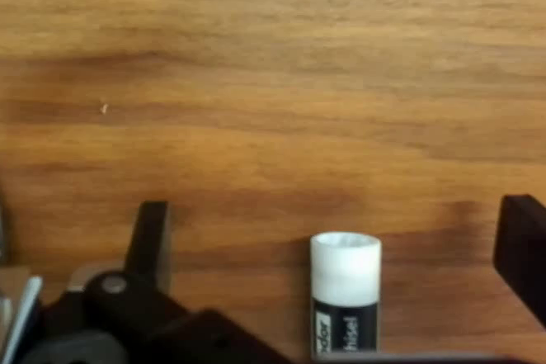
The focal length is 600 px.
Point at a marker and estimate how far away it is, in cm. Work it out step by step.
Position in the image: (346, 252)
Endpoints: (312, 294), (378, 294)
Apparent size = 378 − 312 = 66 px
True size ≈ 1.7 cm
Distance from the camera = focal length × true size / apparent size = 600 × 1.7 / 66 = 15.5 cm
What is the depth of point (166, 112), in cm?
15.9
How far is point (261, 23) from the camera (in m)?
0.158
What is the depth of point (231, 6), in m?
0.157
